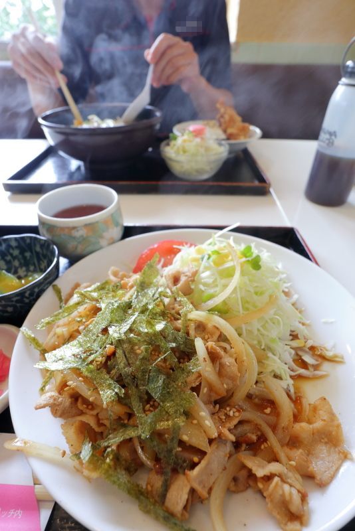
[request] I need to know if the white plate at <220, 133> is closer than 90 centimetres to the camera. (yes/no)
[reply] yes
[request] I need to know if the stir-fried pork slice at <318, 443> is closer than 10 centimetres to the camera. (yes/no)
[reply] no
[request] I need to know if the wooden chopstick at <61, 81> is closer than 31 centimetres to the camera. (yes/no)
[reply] no
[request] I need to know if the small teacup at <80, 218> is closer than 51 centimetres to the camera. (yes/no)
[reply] yes
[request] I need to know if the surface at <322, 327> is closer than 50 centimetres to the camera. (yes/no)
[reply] yes
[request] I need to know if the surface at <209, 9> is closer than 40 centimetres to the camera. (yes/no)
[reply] no
